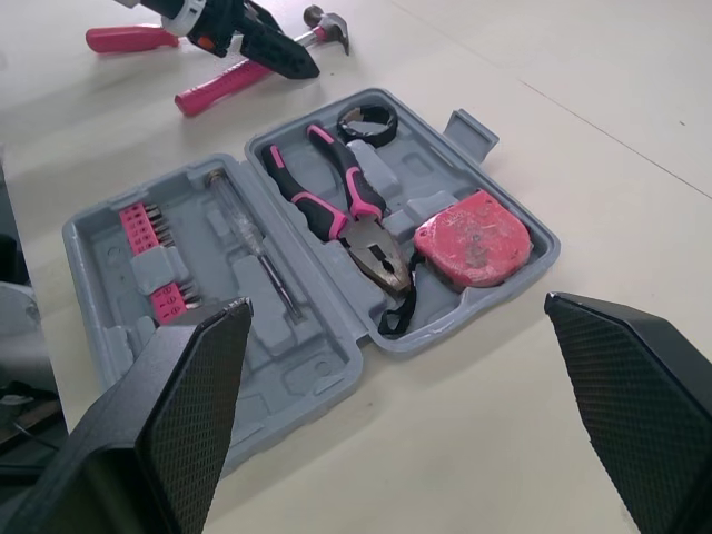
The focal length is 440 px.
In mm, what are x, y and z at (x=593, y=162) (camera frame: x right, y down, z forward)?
(164, -72, 310)

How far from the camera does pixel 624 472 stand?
2.94 inches

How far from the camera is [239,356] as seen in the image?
0.09 m

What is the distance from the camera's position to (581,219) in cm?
28.0

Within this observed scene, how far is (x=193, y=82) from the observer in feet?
1.33

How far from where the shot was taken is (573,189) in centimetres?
29.6

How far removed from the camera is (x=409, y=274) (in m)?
0.25

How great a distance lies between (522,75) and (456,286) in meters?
0.24

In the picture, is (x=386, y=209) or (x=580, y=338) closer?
(x=580, y=338)

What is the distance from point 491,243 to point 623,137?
0.17m

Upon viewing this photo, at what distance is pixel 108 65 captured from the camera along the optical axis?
43.5 centimetres

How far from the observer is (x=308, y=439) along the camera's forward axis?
0.21 metres

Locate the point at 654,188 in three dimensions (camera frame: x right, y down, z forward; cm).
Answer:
(19.5, -5.1, 29.2)

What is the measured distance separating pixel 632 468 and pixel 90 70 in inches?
20.74

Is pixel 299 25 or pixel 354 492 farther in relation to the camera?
pixel 299 25

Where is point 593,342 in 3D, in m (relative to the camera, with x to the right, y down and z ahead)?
(0.044, 0.015, 0.082)

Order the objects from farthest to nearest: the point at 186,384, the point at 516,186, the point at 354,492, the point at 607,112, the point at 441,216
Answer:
1. the point at 607,112
2. the point at 516,186
3. the point at 441,216
4. the point at 354,492
5. the point at 186,384

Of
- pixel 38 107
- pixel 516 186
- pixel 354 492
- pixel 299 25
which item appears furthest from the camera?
pixel 299 25

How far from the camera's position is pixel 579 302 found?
8.8cm

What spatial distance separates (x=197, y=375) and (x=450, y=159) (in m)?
0.26

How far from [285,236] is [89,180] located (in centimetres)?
18.4

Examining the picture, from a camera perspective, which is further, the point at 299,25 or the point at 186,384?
the point at 299,25

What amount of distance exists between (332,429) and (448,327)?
7.6cm
